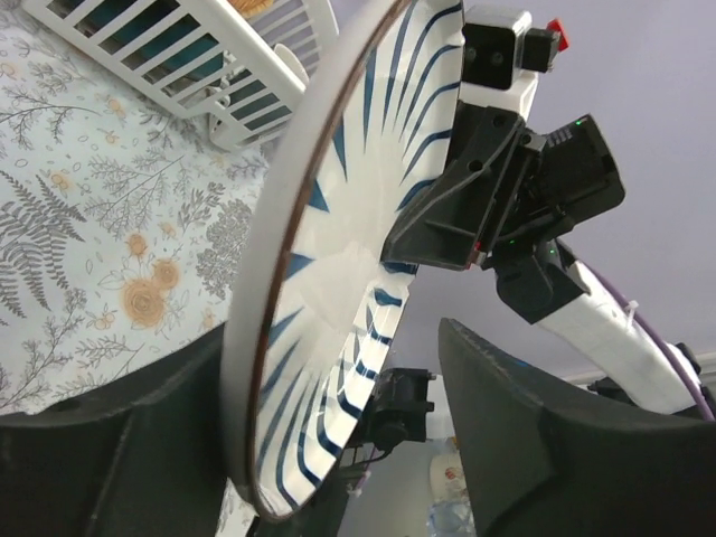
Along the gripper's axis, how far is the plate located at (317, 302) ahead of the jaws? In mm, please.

8

